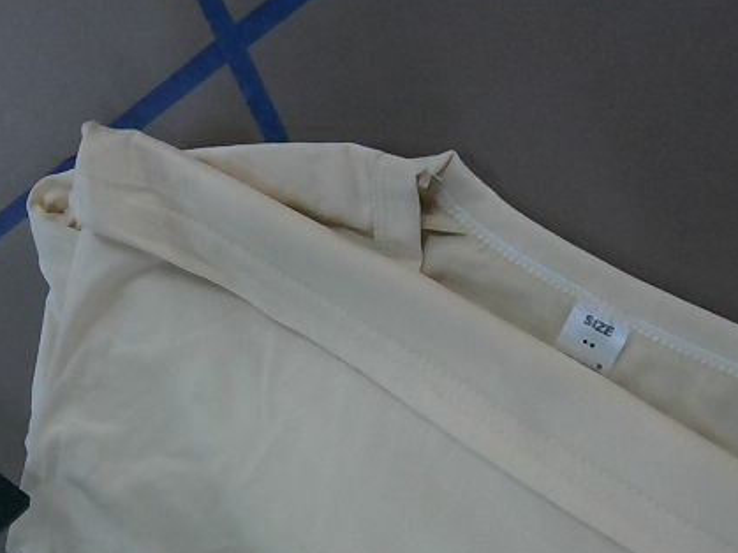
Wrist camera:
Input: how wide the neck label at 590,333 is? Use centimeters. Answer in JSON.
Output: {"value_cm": 2.1}
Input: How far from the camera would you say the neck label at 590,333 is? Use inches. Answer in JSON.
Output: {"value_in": 10.8}
